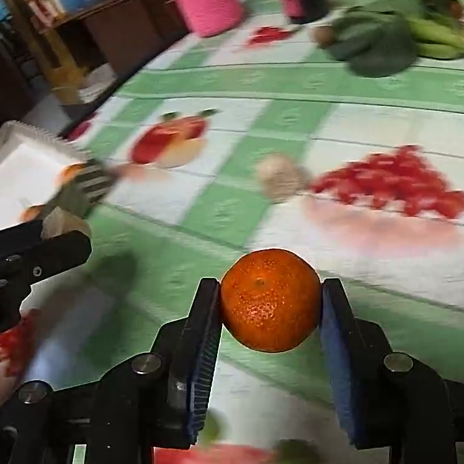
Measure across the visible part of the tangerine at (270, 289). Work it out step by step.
Actual span ≈ 3.2 cm
Opposite edges: (269, 353), (272, 248)
Span in the image = √((272 - 269)² + (353 - 248)²) = 105 px
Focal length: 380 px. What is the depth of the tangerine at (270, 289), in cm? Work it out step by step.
Distance = focal length × actual span / span in the image = 380 × 3.2 / 105 = 11.6 cm
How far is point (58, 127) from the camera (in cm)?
255.9
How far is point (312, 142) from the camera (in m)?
0.264
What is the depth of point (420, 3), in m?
0.298
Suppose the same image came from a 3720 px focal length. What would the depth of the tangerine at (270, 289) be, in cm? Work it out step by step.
Distance = focal length × actual span / span in the image = 3720 × 3.2 / 105 = 113.4 cm
